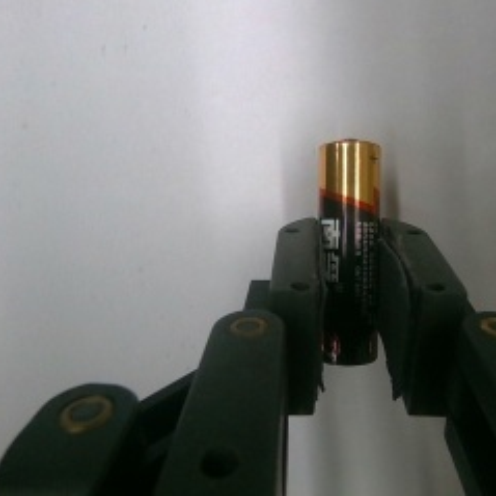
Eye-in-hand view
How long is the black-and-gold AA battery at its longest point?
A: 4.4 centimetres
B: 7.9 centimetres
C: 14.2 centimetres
A
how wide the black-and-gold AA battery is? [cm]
1.0 centimetres
